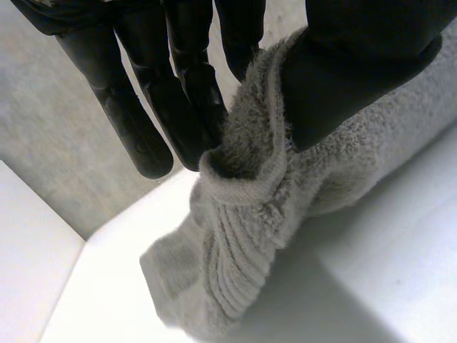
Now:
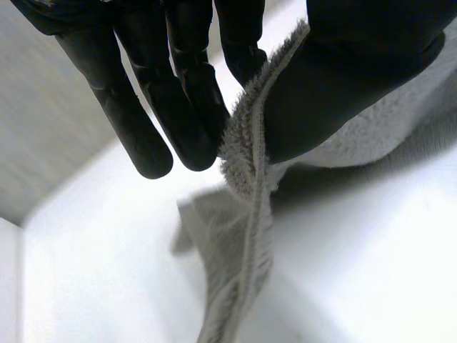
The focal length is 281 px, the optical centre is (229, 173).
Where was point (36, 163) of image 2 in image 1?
[108, 183]
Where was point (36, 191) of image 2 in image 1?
[104, 210]
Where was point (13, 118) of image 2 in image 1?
[97, 141]
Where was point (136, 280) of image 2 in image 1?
[146, 298]
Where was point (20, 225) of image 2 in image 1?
[86, 239]
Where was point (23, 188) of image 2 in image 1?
[94, 205]
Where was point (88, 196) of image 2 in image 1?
[140, 216]
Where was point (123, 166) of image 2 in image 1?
[176, 190]
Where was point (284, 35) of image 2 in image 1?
hidden
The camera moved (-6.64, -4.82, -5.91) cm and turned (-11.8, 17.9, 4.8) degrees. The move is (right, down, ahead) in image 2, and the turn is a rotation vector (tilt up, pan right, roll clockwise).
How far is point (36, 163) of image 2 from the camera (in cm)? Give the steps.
Same point in image 1: (108, 183)
Lens distortion: small
Without the rotation = (108, 183) rotated by (11.8, -17.9, -4.8) degrees = (-20, 137)
Disparity in x = -20 - 36 = -56 px
Pixels from centre = -20 - 229 = -249 px
Depth = (focal length × move right - pixels from centre × move ahead) / disparity = (281 × (-6.64) - (-249) × (-5.91)) / (-56) = (-1865.84 - 1471.59) / (-56) = -3337.43 / (-56) = 59.6 cm
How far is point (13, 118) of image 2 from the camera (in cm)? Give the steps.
Same point in image 1: (97, 141)
Lens distortion: small
Without the rotation = (97, 141) rotated by (11.8, -17.9, -4.8) degrees = (-51, 83)
Disparity in x = -51 - 13 = -64 px
Pixels from centre = -51 - 229 = -280 px
Depth = (focal length × move right - pixels from centre × move ahead) / disparity = (281 × (-6.64) - (-280) × (-5.91)) / (-64) = (-1865.84 - 1654.8) / (-64) = -3520.64 / (-64) = 55.0 cm
